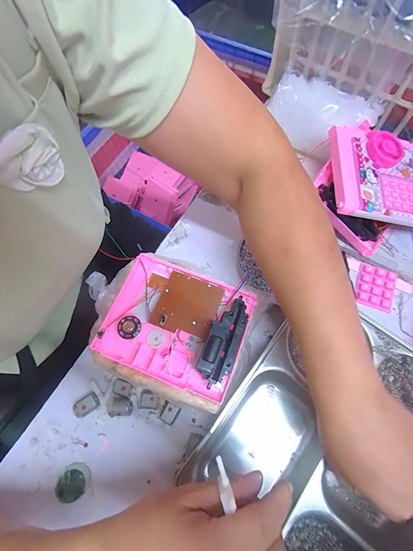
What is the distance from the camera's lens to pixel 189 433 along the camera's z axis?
30.9 cm

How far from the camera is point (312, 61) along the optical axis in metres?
0.420

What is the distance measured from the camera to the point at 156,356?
0.308 metres

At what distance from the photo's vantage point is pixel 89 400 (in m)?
0.311

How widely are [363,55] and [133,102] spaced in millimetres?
379

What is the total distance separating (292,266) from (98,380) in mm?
273

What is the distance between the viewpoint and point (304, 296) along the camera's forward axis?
0.216 meters

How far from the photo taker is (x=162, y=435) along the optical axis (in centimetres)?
30.7

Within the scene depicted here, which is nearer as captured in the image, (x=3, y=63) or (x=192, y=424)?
(x=3, y=63)

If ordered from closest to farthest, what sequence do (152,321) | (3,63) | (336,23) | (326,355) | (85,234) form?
(3,63) → (326,355) → (85,234) → (152,321) → (336,23)

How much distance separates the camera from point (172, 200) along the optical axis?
0.863 metres

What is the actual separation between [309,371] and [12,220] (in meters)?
0.276

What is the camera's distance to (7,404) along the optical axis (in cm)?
82.5

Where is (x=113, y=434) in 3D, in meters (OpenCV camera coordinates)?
(-0.110, 0.188, 0.309)

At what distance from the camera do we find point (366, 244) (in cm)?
36.5

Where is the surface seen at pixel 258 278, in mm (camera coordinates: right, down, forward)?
(72, 4, 362)

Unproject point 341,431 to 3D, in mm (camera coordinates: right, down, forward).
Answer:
(108, 125, 209)

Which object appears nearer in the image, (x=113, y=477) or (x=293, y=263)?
(x=293, y=263)

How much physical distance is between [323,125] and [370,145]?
0.084 meters

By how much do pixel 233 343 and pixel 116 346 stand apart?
5.39 inches

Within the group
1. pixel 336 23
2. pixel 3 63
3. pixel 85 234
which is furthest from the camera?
pixel 336 23

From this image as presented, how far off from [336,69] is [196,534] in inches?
22.95

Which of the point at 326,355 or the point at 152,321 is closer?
the point at 326,355
